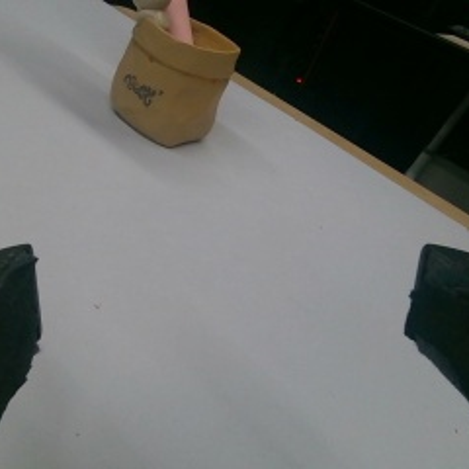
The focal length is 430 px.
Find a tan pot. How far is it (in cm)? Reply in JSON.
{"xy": [172, 73], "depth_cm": 29.0}
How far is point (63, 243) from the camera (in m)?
0.212
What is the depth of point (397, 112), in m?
1.570
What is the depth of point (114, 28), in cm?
52.0
